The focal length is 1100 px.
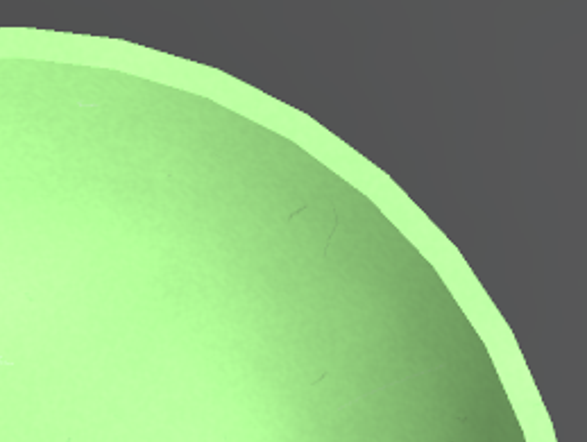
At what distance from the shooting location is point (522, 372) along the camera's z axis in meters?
0.111

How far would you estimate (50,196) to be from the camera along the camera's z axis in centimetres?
12.1

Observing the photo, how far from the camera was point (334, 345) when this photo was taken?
123mm

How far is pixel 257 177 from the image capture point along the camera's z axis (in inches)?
4.56

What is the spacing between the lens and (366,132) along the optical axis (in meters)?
0.139

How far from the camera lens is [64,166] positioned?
119 mm

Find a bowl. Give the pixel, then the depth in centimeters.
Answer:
(28,352), 12.6 centimeters
